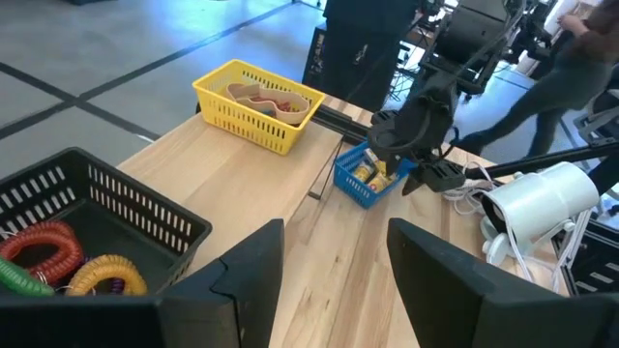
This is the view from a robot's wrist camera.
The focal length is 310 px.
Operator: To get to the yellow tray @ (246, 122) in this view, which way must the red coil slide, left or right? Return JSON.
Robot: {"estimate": "right"}
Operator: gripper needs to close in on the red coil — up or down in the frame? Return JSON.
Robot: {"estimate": "down"}
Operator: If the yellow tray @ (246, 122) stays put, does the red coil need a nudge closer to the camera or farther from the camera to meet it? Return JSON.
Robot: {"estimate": "farther"}
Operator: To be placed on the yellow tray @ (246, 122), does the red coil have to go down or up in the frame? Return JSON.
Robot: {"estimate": "up"}
